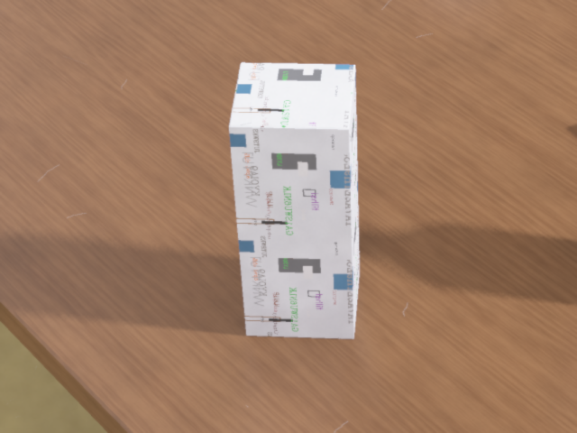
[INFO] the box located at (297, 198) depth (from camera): 109 centimetres
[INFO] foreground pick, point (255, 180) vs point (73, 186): point (255, 180)
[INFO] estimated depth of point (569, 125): 134 centimetres
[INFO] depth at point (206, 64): 143 centimetres
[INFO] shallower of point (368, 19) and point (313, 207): point (313, 207)
